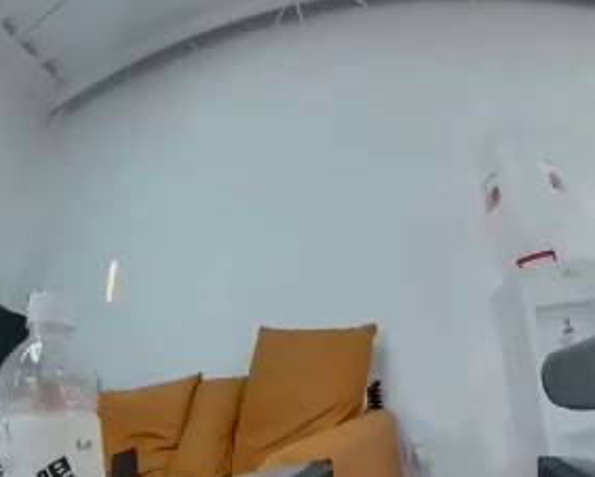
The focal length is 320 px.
> What's the depth of the point at (374, 224) in this frame?
1. 1.82 m 2. 0.81 m 3. 1.22 m 4. 0.54 m
3
> If I'm looking through this camera, how far away is the point at (467, 380)?
1. 0.45 m 2. 0.84 m
2
> Identify whichever of the point at (560, 125) and the point at (526, 374) lies farther from the camera.
1. the point at (560, 125) 2. the point at (526, 374)
1
